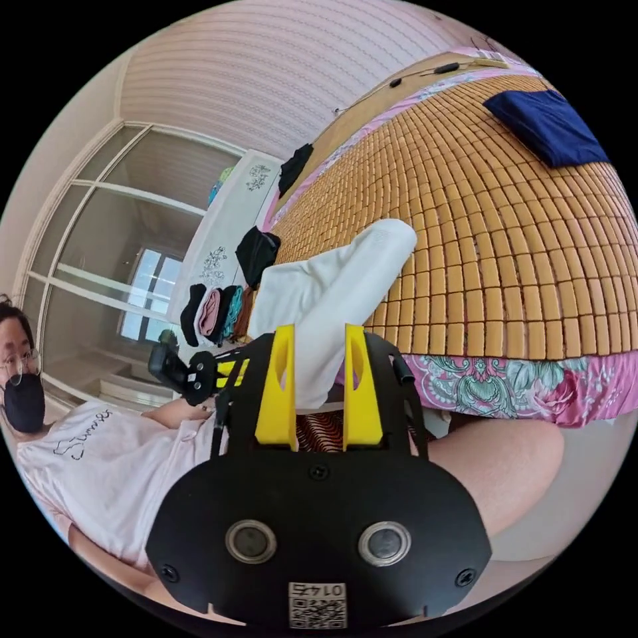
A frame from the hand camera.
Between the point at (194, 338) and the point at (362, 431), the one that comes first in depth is the point at (362, 431).
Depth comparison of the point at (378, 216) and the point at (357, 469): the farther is the point at (378, 216).
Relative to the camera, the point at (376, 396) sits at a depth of 72mm.
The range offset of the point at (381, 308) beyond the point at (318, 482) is 255mm.
